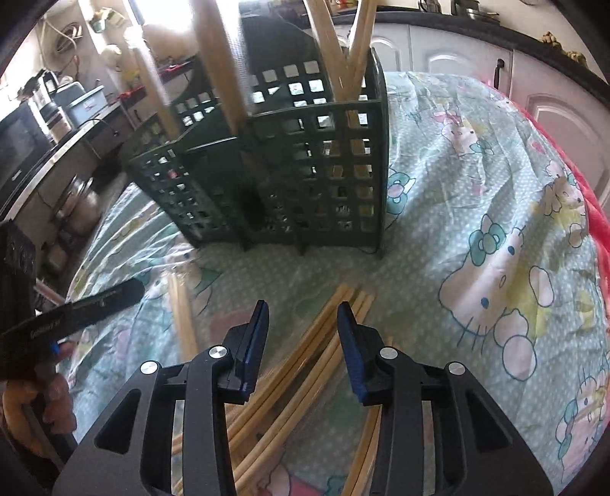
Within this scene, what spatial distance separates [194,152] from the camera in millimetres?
114

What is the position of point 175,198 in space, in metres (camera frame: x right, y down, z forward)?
(-0.096, -0.039, 0.156)

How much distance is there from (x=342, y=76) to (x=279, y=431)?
0.205 metres

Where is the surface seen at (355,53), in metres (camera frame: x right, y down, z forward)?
(0.031, -0.116, 0.099)

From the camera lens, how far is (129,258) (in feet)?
0.751

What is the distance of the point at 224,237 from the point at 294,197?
8.7cm

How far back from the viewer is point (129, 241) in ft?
0.808

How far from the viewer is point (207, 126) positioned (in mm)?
130

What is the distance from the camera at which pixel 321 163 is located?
4.26 inches

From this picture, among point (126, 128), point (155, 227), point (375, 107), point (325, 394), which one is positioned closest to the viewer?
point (375, 107)

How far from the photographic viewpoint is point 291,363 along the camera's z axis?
0.398 feet

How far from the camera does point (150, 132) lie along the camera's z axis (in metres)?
0.142

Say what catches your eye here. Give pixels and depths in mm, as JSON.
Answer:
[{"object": "green slotted holder", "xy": [290, 164], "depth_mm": 113}]

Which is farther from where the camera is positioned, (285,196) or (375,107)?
(285,196)

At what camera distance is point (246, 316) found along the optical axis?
15.4 centimetres

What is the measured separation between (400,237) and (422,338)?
7.3cm

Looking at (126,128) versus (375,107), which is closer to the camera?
(375,107)

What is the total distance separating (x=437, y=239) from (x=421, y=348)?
0.260ft
